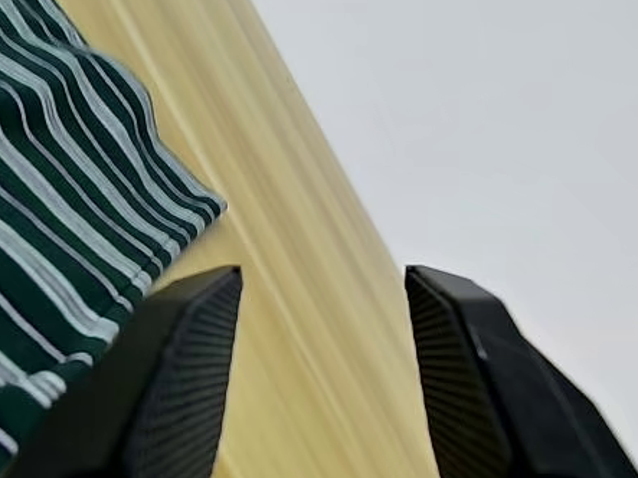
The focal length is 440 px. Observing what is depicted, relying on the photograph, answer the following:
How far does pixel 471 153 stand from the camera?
568 millimetres

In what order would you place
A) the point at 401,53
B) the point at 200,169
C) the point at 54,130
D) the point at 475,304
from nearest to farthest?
the point at 475,304
the point at 54,130
the point at 200,169
the point at 401,53

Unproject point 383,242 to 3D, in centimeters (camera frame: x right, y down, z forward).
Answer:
(8.8, 0.5, 60.8)

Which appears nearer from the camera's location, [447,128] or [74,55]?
[74,55]

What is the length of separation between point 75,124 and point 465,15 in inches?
19.45

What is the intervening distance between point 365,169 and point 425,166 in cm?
7.7

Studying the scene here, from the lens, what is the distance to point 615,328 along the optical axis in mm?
562

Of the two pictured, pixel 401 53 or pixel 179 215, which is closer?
pixel 179 215

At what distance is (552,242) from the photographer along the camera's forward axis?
56.3cm

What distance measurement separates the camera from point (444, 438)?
7.6 centimetres

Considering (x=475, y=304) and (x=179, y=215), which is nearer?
(x=475, y=304)

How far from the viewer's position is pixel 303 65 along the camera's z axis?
595mm

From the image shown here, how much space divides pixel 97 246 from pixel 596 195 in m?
0.556

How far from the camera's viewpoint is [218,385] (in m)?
0.083

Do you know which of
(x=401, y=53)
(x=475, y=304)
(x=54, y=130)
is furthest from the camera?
(x=401, y=53)

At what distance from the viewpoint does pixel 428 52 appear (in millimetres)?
560

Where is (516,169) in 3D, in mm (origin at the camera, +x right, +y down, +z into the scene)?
(238, -85, 559)

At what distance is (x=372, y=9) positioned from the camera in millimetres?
566

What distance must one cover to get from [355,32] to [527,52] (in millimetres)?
206

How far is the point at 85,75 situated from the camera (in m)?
0.229

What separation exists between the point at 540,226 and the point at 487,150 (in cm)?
11.3

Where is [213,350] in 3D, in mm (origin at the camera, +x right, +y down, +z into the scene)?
(-20, 21, 80)

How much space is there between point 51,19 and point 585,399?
0.958 ft
